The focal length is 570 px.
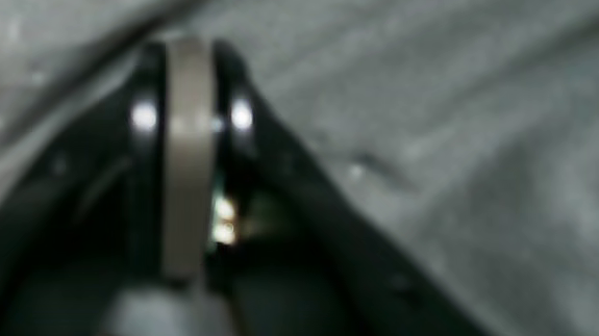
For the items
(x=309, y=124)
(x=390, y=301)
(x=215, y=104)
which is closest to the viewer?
(x=390, y=301)

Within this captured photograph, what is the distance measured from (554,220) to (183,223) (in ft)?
0.296

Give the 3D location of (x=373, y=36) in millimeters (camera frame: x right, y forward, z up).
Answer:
(16, 136, 31)

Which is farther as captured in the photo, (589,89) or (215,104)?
(589,89)

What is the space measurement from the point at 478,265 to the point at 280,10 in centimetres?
7.6

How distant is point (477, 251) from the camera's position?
14.7 cm

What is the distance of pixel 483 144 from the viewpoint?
5.73 inches

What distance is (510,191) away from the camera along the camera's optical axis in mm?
147

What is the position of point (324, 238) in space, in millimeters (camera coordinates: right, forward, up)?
(3, 74, -9)

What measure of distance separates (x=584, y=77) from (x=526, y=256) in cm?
4.4

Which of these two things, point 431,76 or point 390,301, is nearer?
point 390,301

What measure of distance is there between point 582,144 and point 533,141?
1.1 cm

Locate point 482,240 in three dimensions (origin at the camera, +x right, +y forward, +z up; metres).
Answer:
(0.041, 0.147, -0.016)

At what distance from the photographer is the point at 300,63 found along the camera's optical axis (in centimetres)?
13.5

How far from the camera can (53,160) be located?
8.2 cm

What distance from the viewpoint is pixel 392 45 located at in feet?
0.451

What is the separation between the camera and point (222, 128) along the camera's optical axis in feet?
0.317

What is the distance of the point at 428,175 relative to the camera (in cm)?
14.6

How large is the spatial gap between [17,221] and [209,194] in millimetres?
35

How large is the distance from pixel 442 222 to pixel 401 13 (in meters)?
0.050

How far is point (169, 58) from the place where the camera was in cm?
9.9

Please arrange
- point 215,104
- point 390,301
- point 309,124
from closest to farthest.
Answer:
point 390,301
point 215,104
point 309,124

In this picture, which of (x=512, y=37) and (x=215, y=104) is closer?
(x=215, y=104)
